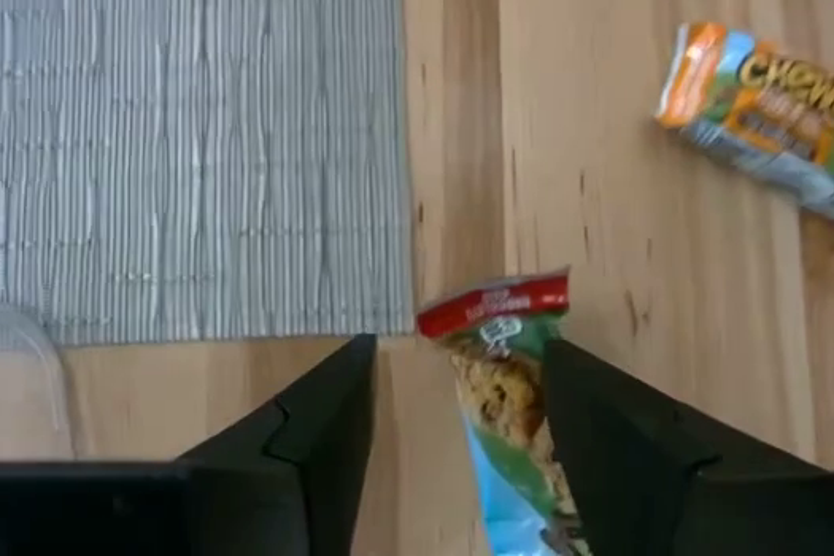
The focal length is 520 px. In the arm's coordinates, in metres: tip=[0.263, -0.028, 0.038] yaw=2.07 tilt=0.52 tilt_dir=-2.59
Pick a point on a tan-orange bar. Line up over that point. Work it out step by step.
Tan-orange bar: pixel (791, 119)
Spot straight below the gripper: (462, 365)
Error right in the picture ~ 0.090 m
Error up in the picture ~ 0.066 m
Picture right, in the arm's axes = (cos(yaw), sin(yaw)) = (cos(2.07), sin(2.07)) = (-0.479, 0.878)
Picture up, in the arm's axes = (-sin(yaw), cos(yaw)) = (-0.878, -0.479)
Move = error right * picture right + error up * picture up = 0.090 * (-0.479, 0.878) + 0.066 * (-0.878, -0.479) = (-0.101, 0.047) m
Goal = tip + move = (0.263, -0.028) + (-0.101, 0.047) = (0.162, 0.019) m
Length of the move = sqrt((-0.101)**2 + 0.047**2) = 0.111 m
Lined up before the move (within 0.02 m)? 0.111 >= 0.02, so no
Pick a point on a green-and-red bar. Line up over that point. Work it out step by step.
Green-and-red bar: pixel (505, 380)
Spot straight below the gripper: (462, 365)
Error right in the picture ~ 0.011 m
Error up in the picture ~ -0.004 m
Picture right, in the arm's axes = (cos(yaw), sin(yaw)) = (cos(2.07), sin(2.07)) = (-0.479, 0.878)
Picture up, in the arm's axes = (-sin(yaw), cos(yaw)) = (-0.878, -0.479)
Move = error right * picture right + error up * picture up = 0.011 * (-0.479, 0.878) + (-0.004) * (-0.878, -0.479) = (-0.002, 0.012) m
Goal = tip + move = (0.263, -0.028) + (-0.002, 0.012) = (0.261, -0.016) m
Length of the move = sqrt((-0.002)**2 + 0.012**2) = 0.012 m
Lined up before the move (within 0.02 m)? 0.012 < 0.02, so yes
